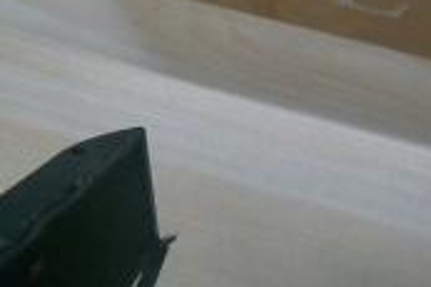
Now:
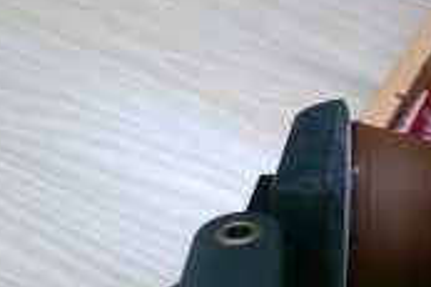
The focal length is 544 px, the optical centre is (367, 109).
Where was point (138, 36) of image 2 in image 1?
out of view
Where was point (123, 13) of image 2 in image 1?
out of view
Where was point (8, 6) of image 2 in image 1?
out of view
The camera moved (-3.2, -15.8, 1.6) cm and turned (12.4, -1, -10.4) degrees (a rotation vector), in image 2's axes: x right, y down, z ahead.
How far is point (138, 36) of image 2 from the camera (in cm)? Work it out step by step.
In image 1: out of view, so can't triangulate
Depth by eye ≈ 37.0 cm
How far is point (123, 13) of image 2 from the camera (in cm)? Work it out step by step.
In image 1: out of view, so can't triangulate
Depth by eye ≈ 38.4 cm
